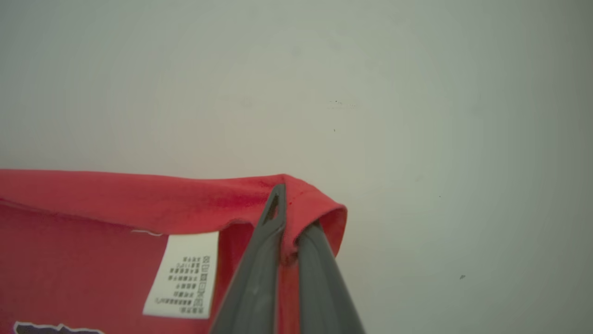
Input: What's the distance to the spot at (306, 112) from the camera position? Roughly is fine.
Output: 24 cm
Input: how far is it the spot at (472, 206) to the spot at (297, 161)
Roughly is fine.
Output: 22 cm
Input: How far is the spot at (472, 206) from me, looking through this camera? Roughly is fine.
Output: 26 cm
